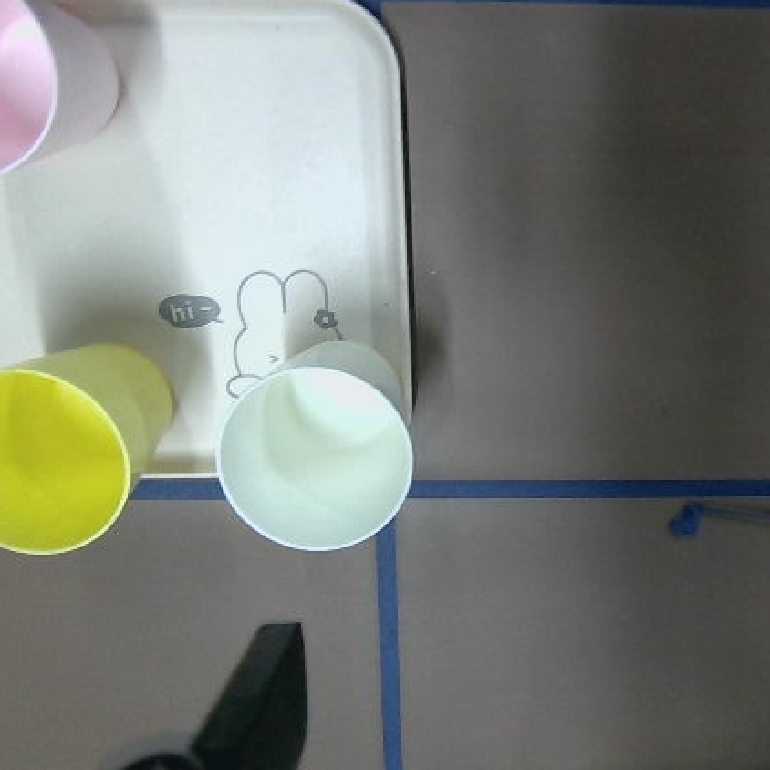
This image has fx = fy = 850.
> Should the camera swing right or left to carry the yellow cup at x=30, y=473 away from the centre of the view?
right
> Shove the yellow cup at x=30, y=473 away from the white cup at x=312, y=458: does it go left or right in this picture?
left
